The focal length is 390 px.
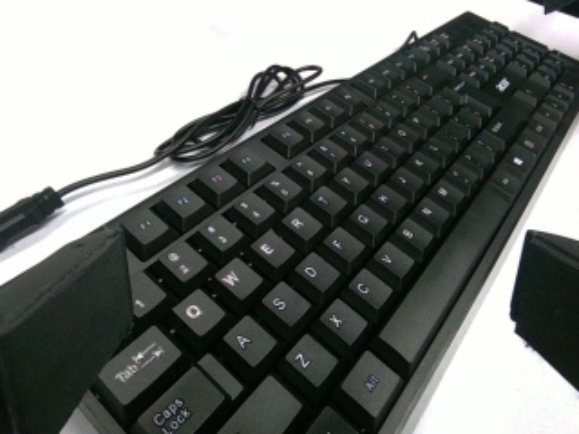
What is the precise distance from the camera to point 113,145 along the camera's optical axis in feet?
0.685

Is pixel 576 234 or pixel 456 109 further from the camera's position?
pixel 456 109

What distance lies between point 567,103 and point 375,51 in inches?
5.82

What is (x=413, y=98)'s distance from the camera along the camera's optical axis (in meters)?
0.249

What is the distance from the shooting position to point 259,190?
0.178 m

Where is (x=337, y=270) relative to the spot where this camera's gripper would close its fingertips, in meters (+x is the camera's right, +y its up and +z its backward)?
(0.011, -0.014, -0.046)

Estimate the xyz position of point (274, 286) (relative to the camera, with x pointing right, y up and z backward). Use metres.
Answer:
(-0.006, -0.027, -0.150)

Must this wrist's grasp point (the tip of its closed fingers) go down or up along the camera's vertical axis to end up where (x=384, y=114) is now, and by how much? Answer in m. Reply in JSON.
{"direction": "up", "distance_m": 0.067}

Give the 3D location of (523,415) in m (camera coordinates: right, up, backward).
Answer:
(0.089, -0.075, -0.148)

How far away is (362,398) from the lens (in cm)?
12.6

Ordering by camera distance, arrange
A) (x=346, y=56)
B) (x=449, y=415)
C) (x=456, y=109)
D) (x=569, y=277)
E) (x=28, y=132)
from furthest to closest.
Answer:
1. (x=346, y=56)
2. (x=456, y=109)
3. (x=28, y=132)
4. (x=449, y=415)
5. (x=569, y=277)

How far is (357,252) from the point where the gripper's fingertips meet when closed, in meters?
0.053

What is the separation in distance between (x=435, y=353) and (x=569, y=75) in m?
0.300

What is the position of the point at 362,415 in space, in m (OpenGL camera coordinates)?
(0.023, -0.063, -0.124)

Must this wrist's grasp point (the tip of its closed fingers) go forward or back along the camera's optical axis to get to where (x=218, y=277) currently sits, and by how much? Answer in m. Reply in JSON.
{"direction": "forward", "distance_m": 0.030}

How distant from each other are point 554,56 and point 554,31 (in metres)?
0.109

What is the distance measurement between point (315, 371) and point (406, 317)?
4.3 centimetres

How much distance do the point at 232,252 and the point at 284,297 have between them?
0.028 meters

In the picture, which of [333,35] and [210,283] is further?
[333,35]

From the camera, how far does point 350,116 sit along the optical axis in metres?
0.230

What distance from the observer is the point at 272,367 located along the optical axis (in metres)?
0.132

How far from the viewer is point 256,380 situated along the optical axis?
4.98 inches

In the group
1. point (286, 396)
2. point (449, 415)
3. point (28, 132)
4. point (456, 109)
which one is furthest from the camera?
point (456, 109)

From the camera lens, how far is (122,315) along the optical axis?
0.280ft

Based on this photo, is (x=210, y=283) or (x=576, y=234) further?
(x=576, y=234)

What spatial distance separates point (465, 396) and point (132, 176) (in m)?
0.177

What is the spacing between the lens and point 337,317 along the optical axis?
0.467 feet
